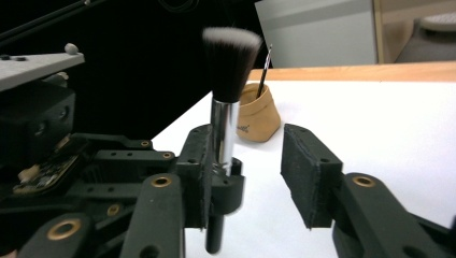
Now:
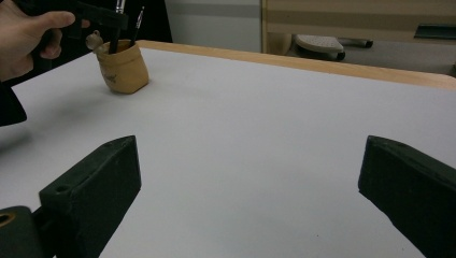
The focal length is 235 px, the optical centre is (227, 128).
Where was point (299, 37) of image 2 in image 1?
[427, 19]
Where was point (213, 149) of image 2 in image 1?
hidden
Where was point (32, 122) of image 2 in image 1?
hidden
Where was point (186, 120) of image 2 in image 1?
hidden
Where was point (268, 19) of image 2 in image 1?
[382, 9]
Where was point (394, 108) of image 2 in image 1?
out of view
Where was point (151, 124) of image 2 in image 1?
hidden
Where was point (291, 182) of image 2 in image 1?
out of view
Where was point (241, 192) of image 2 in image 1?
out of view
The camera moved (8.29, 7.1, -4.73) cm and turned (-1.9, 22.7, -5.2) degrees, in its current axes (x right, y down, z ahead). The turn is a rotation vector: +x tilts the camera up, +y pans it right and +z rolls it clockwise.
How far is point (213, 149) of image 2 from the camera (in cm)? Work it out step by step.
In image 1: hidden, so can't triangulate
Depth ≈ 29.3 cm
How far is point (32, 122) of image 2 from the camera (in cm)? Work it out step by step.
In image 1: hidden, so can't triangulate
Depth ≈ 38.5 cm
